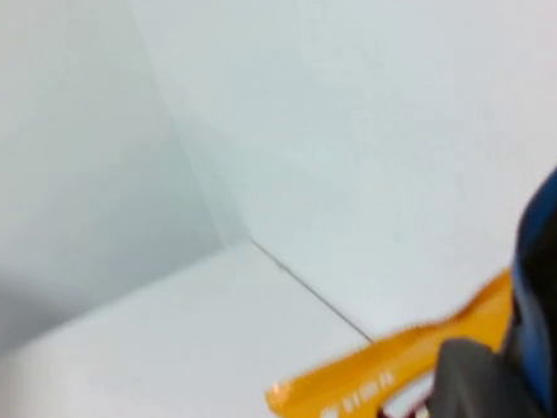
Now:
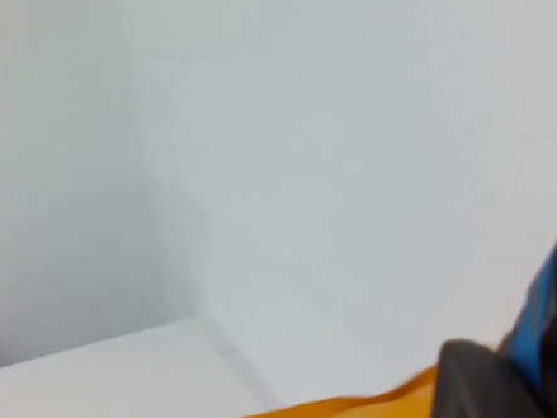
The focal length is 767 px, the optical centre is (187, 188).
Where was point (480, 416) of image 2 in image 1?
on the gripper
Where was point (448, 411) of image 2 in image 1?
on the gripper
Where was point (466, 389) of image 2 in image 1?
on the gripper
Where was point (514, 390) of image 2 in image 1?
on the gripper
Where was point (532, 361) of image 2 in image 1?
on the gripper
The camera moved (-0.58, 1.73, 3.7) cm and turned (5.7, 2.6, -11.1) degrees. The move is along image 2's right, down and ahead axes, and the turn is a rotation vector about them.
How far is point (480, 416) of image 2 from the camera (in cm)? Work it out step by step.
In image 1: it moves with the camera, so can't triangulate
Depth ≈ 9.3 cm
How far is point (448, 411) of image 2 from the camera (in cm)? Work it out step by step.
In image 1: it moves with the camera, so can't triangulate
Depth ≈ 11.0 cm
